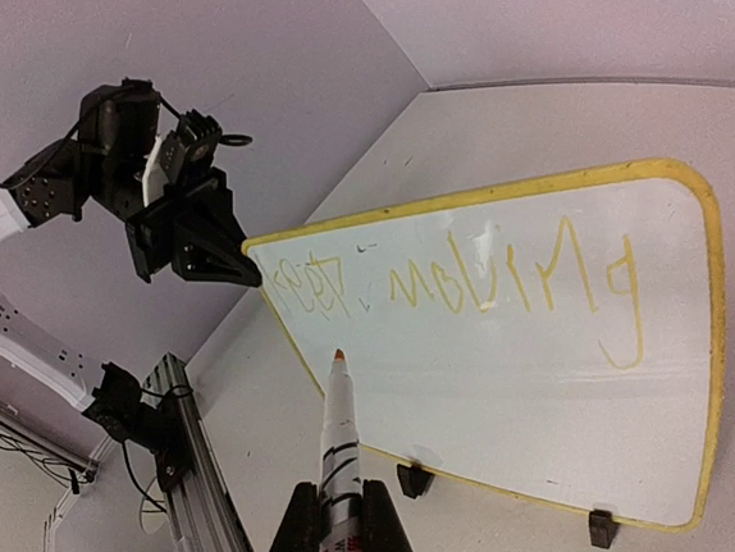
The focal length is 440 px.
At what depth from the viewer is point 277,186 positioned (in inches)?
30.47

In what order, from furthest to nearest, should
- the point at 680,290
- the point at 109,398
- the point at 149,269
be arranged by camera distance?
the point at 109,398 → the point at 149,269 → the point at 680,290

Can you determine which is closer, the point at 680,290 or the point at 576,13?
the point at 680,290

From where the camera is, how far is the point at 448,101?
2.424ft

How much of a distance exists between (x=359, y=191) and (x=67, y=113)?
51.0 centimetres

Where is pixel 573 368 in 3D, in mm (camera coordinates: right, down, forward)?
(92, 41, 181)

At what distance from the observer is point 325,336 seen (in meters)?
0.308

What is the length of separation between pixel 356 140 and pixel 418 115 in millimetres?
128

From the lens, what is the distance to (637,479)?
0.185 meters

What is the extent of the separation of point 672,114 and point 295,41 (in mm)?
618

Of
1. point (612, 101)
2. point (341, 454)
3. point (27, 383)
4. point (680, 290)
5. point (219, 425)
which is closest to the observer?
point (341, 454)

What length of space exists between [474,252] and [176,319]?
0.696 m

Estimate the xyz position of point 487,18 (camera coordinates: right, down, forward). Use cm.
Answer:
(19.2, -40.1, 59.4)

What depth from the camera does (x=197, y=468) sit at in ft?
1.698

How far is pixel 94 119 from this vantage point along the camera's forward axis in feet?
1.021

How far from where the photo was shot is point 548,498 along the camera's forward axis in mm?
246

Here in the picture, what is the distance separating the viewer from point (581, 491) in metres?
0.220

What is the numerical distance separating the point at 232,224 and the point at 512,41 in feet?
1.762

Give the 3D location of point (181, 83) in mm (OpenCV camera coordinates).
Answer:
(-305, -320, 639)

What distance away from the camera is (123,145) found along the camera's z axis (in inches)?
12.72

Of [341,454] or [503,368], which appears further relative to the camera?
[503,368]

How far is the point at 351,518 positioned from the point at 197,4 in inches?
30.88

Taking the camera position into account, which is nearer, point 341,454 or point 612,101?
point 341,454
